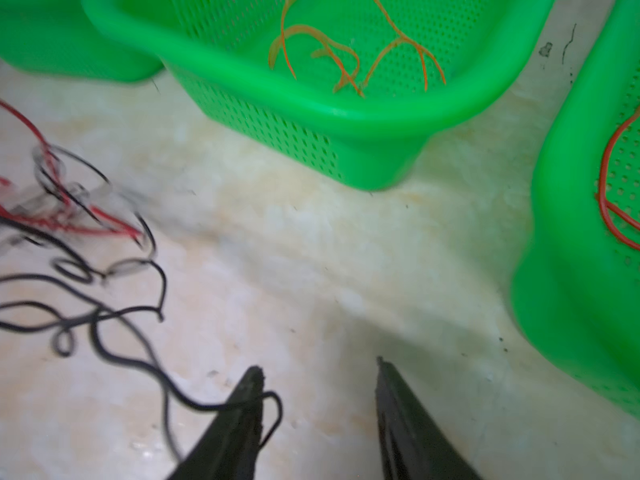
Prompt: Out of the end basket located at <554, 250> and the spot at pixel <166, 434>, which is closer in?
Response: The end basket located at <554, 250>.

Prompt: Out of the spot at pixel <304, 249> and the spot at pixel <202, 131>, which is closer in?
Response: The spot at pixel <304, 249>.

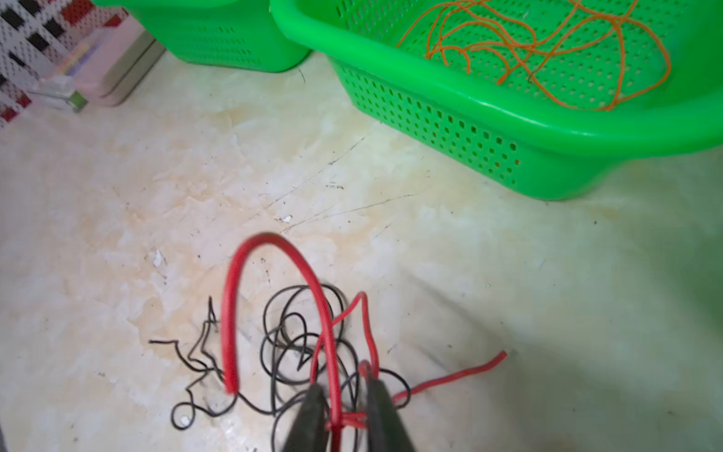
Prompt: Out of the spot at pixel <455, 16> and the spot at pixel <533, 157>, which is closer in?
Response: The spot at pixel <533, 157>.

Prompt: Out of the spot at pixel <456, 20> and the spot at pixel <198, 75>, which is closer in?
Response: The spot at pixel <456, 20>.

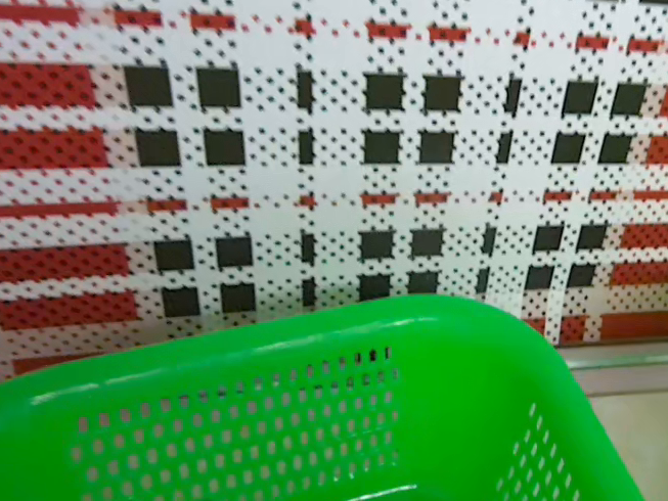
Prompt: Out of the spot at pixel <426, 126> and the spot at pixel <80, 268>, which is closer in?
Response: The spot at pixel <426, 126>.

Prompt: Out of the spot at pixel <170, 23> and the spot at pixel <32, 282>, which is closer in?
Response: The spot at pixel <170, 23>.

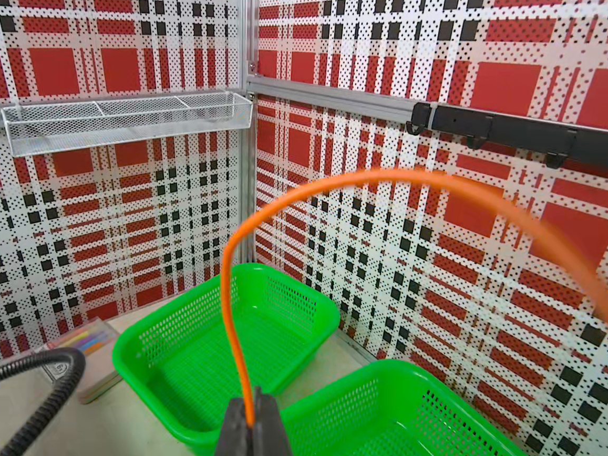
Prompt: Out of the spot at pixel <402, 288> and the spot at pixel <399, 10>, which is closer in?
Response: The spot at pixel <399, 10>.

Prompt: Out of the spot at pixel <85, 154> and the spot at pixel <305, 432>, which is closer in?
Response: The spot at pixel <305, 432>.

